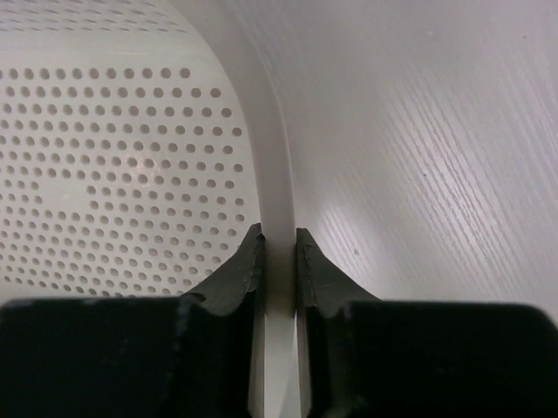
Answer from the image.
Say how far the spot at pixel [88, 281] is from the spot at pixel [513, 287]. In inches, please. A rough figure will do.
12 inches

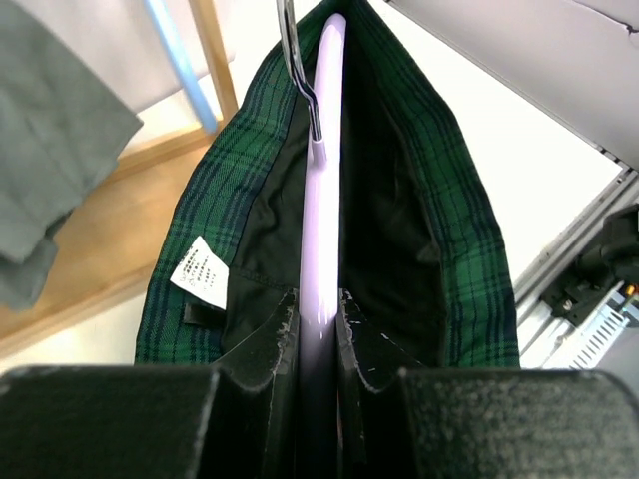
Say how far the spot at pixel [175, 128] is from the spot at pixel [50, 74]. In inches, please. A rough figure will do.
14 inches

